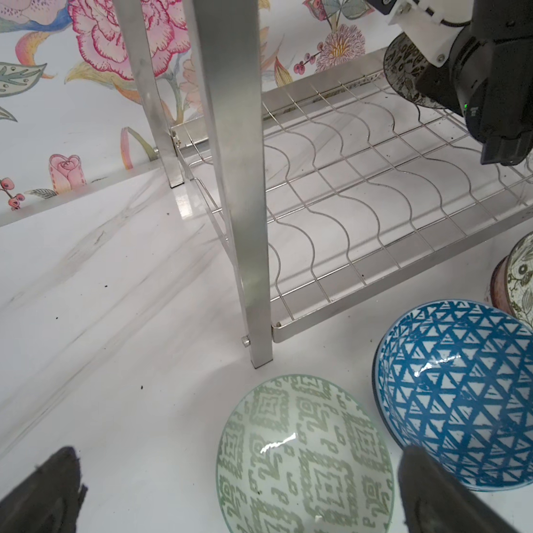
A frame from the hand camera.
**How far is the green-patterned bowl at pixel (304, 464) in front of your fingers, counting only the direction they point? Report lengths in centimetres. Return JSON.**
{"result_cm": 11.2}

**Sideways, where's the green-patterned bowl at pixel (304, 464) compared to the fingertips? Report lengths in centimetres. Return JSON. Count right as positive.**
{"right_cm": 5.4}

